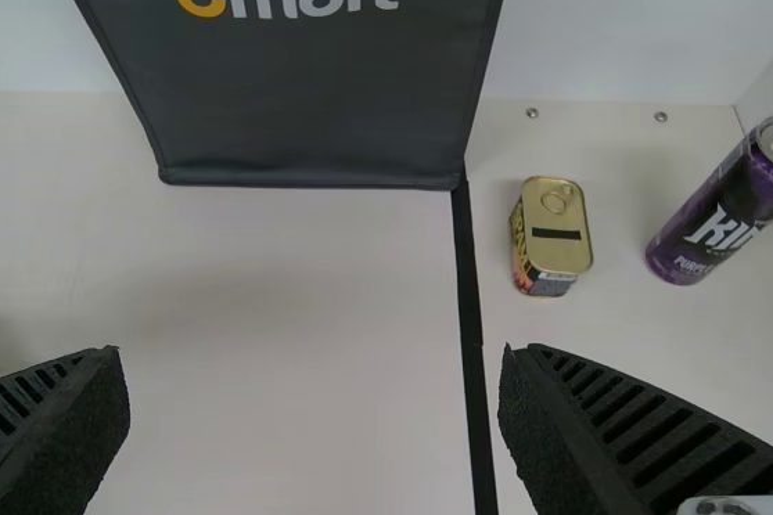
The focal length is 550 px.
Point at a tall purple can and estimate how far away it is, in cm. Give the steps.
Location: (750, 188)
Endpoints: (708, 178), (759, 229)
Size in the image = √((759 - 708)² + (229 - 178)²) = 72 px
Physical size ≈ 5.4 cm
Depth = focal length · physical size / size in the image = 550 · 5.4 / 72 = 41.2 cm
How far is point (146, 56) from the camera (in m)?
0.414
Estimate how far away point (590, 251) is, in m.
0.461
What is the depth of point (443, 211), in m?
0.535
